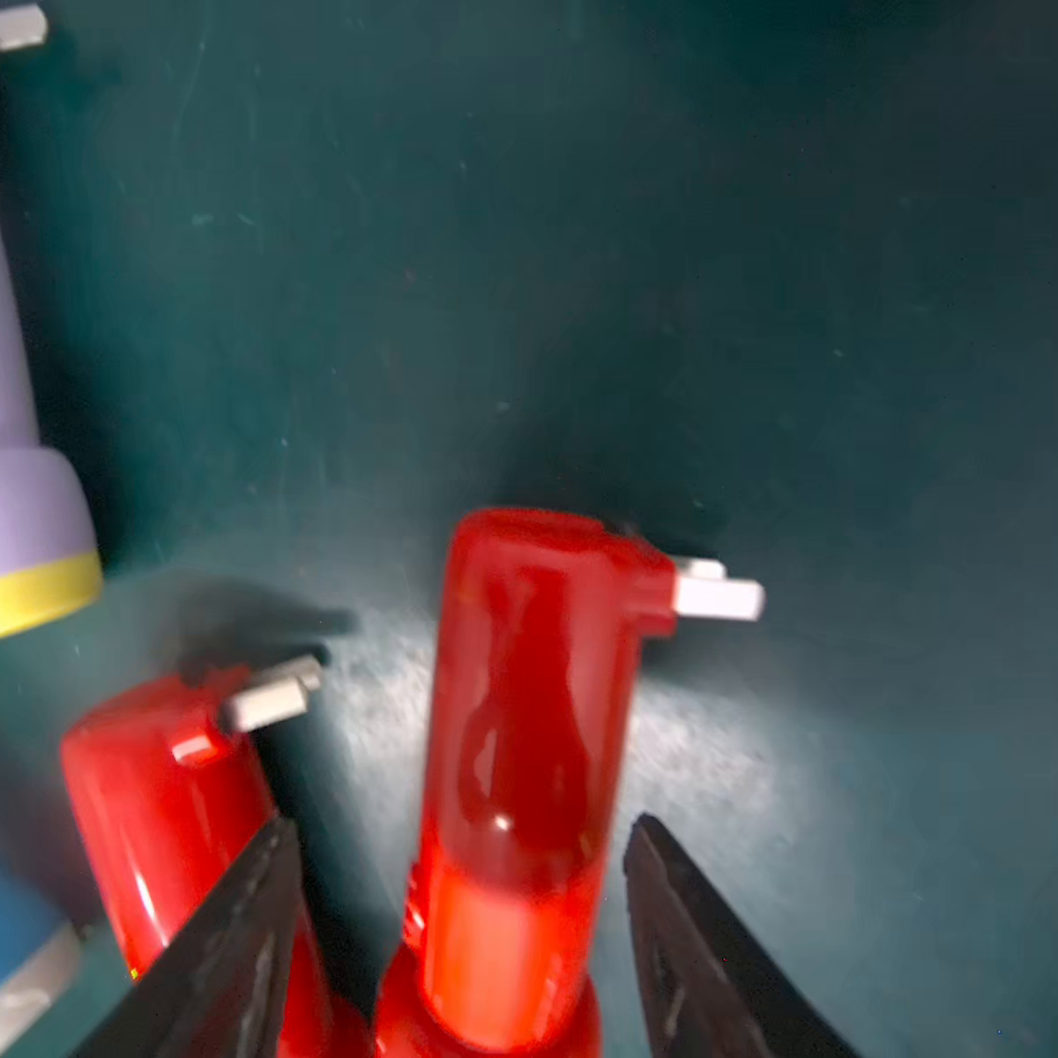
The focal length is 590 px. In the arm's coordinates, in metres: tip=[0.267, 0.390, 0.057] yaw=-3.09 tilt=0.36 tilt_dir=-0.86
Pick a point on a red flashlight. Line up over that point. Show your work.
Red flashlight: at (530, 695)
Where the gripper would land: (459, 839)
Gap right in the picture ≈ 0.010 m
Gap up in the picture ≈ 0.026 m
Picture right, in the arm's axes = (cos(yaw), sin(yaw)) = (cos(-3.09), sin(-3.09)) = (-0.999, -0.052)
Picture up, in the arm's axes = (-sin(yaw), cos(yaw)) = (0.052, -0.999)
Move = gap right * picture right + gap up * picture up = 0.010 * (-0.999, -0.052) + 0.026 * (0.052, -0.999) = (-0.009, -0.026) m
Goal = tip + move = (0.267, 0.390) + (-0.009, -0.026) = (0.258, 0.364) m
Distance to move = sqrt((-0.009)^2 + (-0.026)^2) = 0.028 m
Lined up before moving (within 0.02 m)? 0.028 >= 0.02, so no
